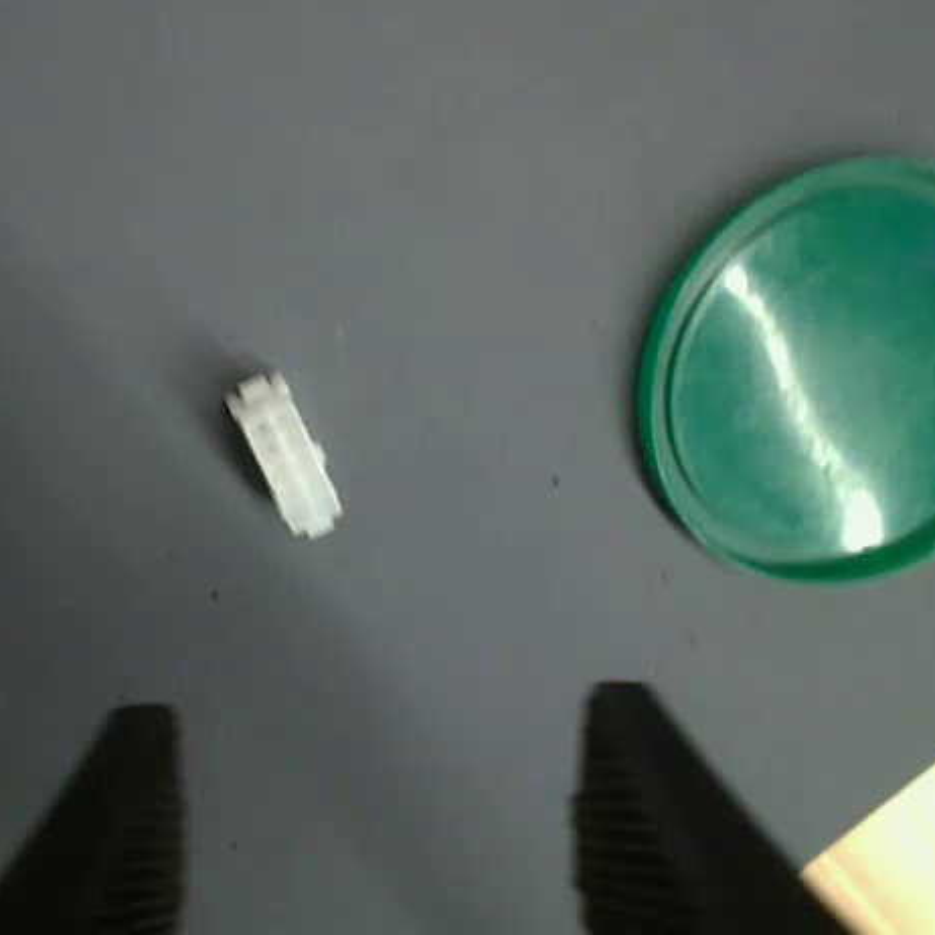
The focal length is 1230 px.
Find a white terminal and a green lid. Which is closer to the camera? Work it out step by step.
White terminal: at (282, 454), depth ≈ 22.1 cm
Green lid: at (808, 367), depth ≈ 25.0 cm
Comparison: 22.1 < 25.0
Closer: white terminal
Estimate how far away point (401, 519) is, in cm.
24.8
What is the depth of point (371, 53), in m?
0.23
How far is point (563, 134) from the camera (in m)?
0.23
